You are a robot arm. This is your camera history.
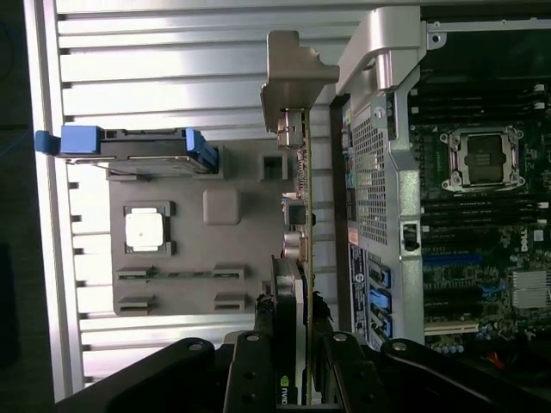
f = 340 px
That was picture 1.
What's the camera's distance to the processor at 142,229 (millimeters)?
388 mm
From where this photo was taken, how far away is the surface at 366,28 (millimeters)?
253 mm
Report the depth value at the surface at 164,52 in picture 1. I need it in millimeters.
406 mm
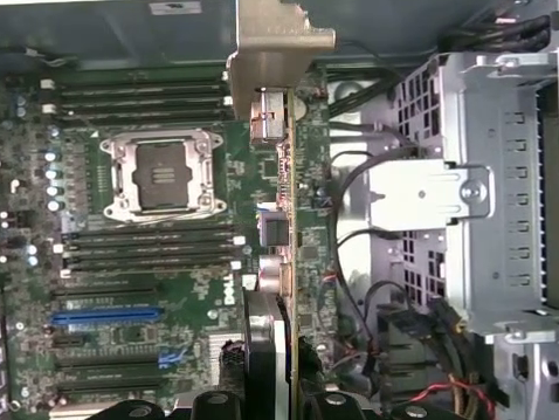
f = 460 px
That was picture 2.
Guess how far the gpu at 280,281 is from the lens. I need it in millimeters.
147 mm
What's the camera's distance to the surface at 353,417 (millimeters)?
98 mm
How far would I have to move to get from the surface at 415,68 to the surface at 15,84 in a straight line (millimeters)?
338 mm
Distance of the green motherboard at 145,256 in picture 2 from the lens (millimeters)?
384 mm
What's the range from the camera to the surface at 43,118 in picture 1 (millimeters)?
401 mm
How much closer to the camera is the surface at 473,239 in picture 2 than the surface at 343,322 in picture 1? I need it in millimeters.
74 mm
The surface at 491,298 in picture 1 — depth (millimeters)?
406 mm
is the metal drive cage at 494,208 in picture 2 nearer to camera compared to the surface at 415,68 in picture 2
yes
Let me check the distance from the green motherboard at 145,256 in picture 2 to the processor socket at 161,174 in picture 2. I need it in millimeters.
71 mm
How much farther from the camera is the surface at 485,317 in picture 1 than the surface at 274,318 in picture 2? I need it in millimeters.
275 mm
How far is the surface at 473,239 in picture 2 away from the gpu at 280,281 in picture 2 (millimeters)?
229 mm
